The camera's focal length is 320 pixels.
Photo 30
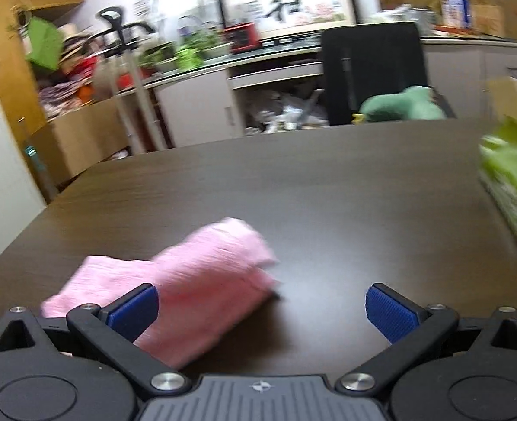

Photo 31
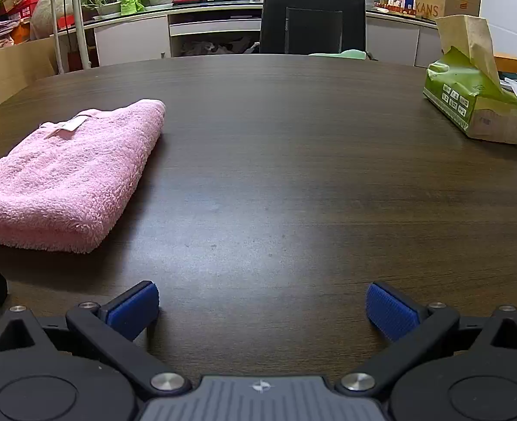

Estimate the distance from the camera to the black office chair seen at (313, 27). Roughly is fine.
120 cm.
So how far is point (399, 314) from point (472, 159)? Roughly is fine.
25 cm.
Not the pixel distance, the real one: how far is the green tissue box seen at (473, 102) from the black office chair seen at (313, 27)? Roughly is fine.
114 cm.
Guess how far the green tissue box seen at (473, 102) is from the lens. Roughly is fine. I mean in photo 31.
28 cm.
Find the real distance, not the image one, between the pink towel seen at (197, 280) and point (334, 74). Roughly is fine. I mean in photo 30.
121 cm.
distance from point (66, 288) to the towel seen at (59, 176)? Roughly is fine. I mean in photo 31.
9 cm.
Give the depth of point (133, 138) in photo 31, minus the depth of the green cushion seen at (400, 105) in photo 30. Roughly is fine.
-81 cm.
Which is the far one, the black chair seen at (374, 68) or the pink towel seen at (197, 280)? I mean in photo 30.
The black chair.
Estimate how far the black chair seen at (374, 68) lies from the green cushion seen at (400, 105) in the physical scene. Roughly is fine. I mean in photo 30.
23 cm.
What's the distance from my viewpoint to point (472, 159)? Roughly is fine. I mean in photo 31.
27 cm.
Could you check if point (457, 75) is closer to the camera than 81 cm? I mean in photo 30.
No.
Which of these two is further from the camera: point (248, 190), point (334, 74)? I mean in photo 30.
Point (334, 74).
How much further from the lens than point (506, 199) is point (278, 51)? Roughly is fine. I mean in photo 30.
114 cm.
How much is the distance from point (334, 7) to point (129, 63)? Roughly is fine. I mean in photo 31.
99 cm.
